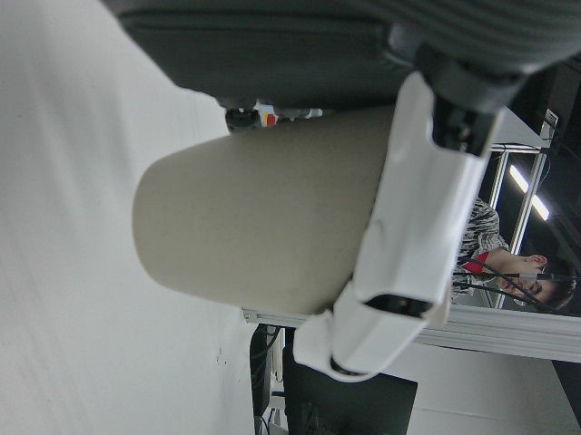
### Along the viewing direction, how far away is the spot at (x=459, y=341), in cm? Just the number.
61.5

### Under 7cm from the camera, the beige cup located at (x=262, y=218)? Write 1 for yes and 0 for no.
0

### Which of the spot at (x=283, y=72) or the spot at (x=102, y=48) is the shorter distance from the camera?
spot at (x=283, y=72)

### Farther one, the spot at (x=80, y=246) or the spot at (x=392, y=414)?
spot at (x=392, y=414)

### Work out how far the spot at (x=40, y=111) is from the camera's viewpoint. Measure in cm. Just the number.
23.7

### Say how far the beige cup located at (x=262, y=218) is from the spot at (x=311, y=20). Measure in cm. Just the number.
5.5

### Camera-to-spot at (x=311, y=20) range, in cm? Just the number.
7.2

### If you measured straight from the spot at (x=392, y=414) to the spot at (x=80, y=246) with a ruler, what would you get, in cm? Just the number.
95.6

